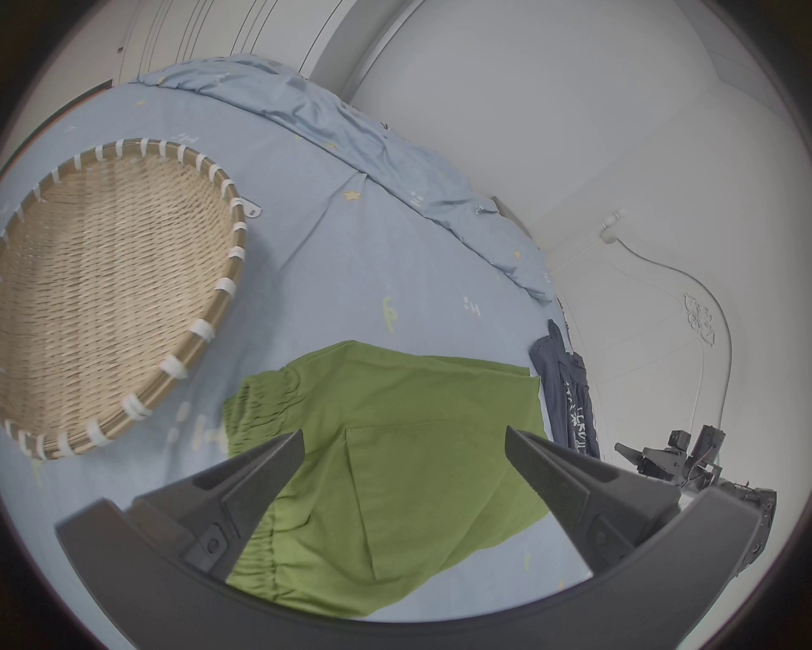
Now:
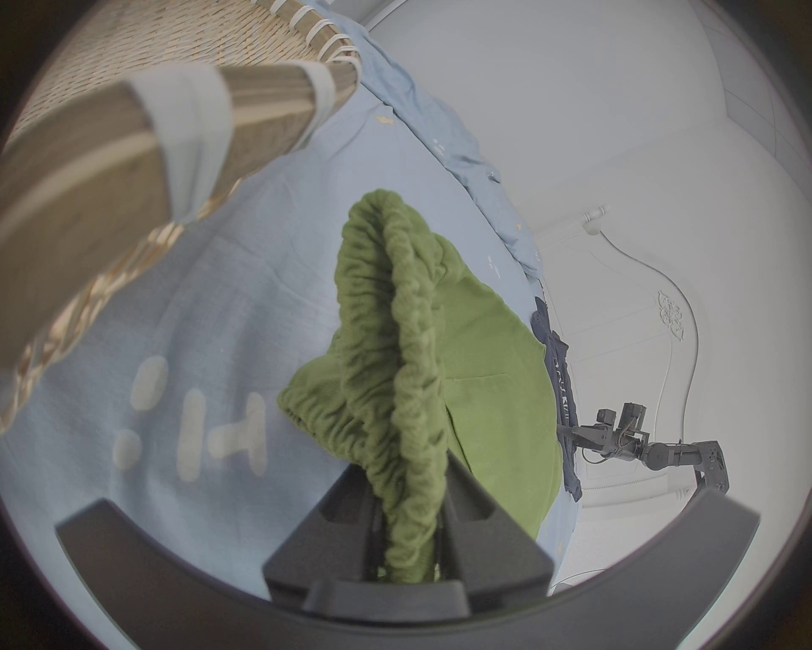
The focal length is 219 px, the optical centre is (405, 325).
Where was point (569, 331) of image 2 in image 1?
[593, 351]
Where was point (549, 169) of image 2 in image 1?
[559, 181]
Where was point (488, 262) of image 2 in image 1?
[464, 304]
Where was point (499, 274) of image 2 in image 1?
[480, 312]
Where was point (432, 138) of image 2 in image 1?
[408, 192]
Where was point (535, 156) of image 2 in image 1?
[542, 171]
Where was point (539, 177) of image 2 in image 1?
[551, 191]
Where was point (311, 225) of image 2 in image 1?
[265, 326]
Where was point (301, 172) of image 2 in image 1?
[261, 288]
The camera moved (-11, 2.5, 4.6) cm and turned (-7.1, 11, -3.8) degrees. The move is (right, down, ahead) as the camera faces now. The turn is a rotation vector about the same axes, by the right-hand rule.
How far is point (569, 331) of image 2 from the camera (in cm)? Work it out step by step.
In image 1: (593, 351)
Lens distortion: too large to triangulate
Depth by eye ≈ 87.4 cm
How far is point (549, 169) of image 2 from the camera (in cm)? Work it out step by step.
In image 1: (559, 181)
Lens distortion: too large to triangulate
Depth by eye ≈ 119.0 cm
